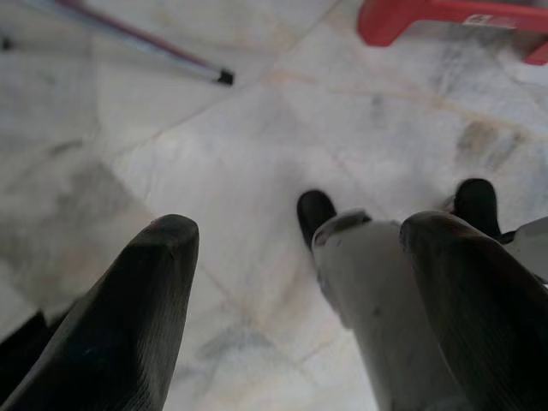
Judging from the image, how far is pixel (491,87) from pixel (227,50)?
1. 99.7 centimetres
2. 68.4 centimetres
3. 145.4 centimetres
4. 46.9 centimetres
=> 4
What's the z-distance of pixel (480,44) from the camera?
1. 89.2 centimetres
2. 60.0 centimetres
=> 2
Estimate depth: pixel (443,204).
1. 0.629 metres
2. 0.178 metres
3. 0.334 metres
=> 1
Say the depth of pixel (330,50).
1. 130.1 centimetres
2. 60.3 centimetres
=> 2
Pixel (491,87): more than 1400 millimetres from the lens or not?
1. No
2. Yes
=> 1
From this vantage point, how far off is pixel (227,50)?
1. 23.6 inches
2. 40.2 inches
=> 1
